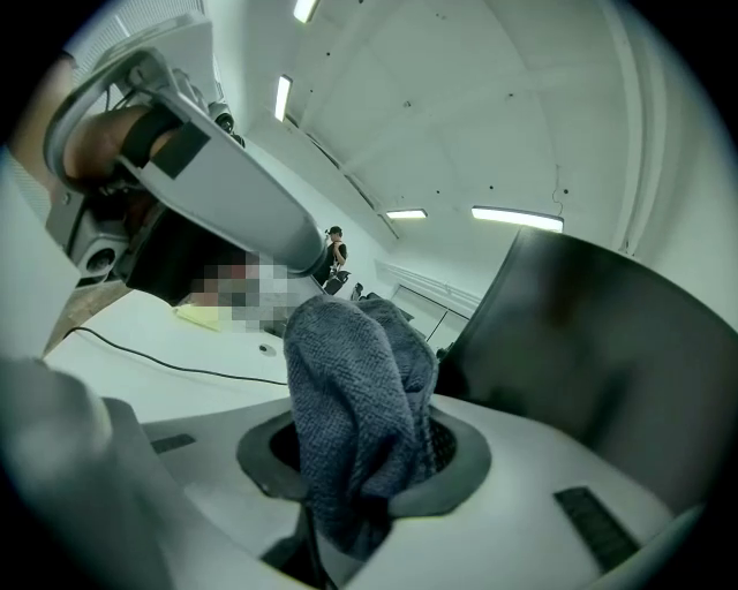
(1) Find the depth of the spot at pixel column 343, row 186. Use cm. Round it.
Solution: 420 centimetres
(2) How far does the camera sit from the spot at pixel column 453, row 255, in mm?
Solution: 3650 millimetres
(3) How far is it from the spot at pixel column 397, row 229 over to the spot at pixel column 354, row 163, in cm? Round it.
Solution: 253 centimetres
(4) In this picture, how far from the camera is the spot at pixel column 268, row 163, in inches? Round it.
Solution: 122 inches
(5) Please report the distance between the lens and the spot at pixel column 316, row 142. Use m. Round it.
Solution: 3.27 metres
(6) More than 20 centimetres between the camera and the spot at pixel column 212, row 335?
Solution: yes
